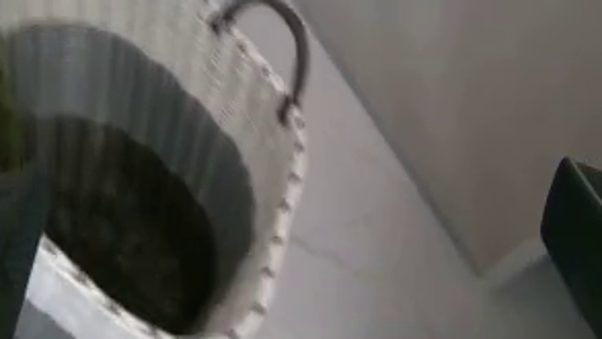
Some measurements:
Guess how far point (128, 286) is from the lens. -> 91.9 cm.
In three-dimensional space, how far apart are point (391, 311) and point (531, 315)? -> 28.4 cm.
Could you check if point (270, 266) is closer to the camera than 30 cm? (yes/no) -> No.
